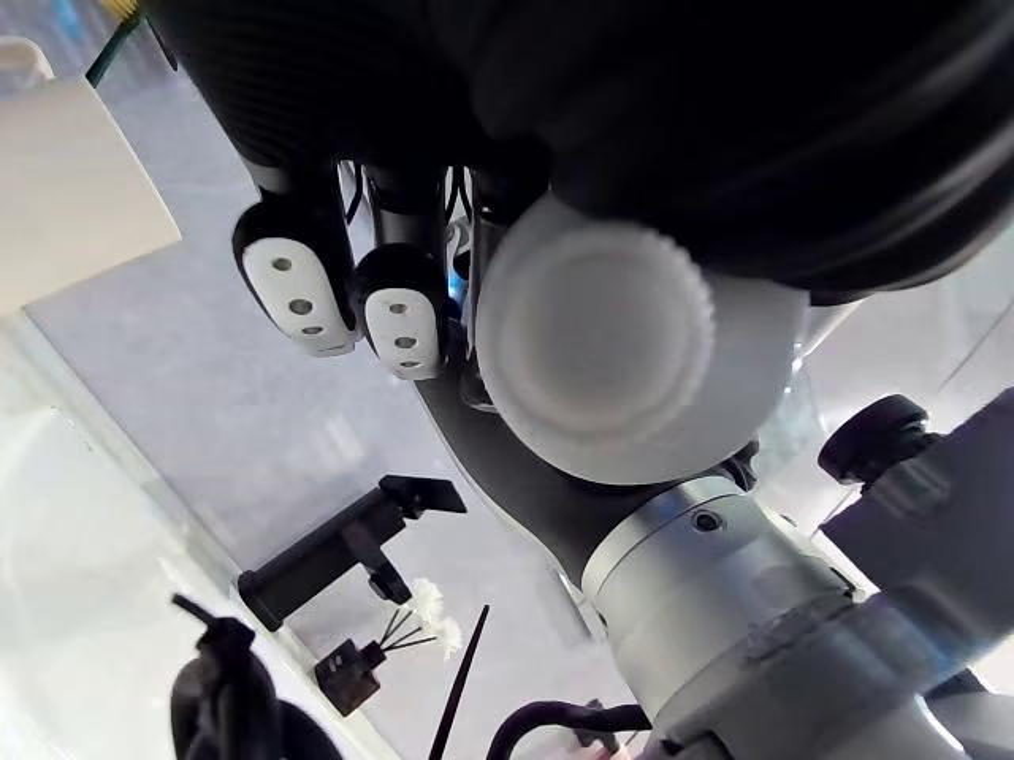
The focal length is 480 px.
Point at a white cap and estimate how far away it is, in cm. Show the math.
Pixel: (610, 339)
Endpoints: (478, 298), (768, 415)
Apparent size = √((768 − 478)² + (415 − 298)²) = 313 px
Actual size ≈ 4.6 cm
Distance from the camera = focal length × actual size / apparent size = 480 × 4.6 / 313 = 7.1 cm
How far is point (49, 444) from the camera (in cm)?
28.0
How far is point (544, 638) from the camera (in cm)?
65.5
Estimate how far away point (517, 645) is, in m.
0.63
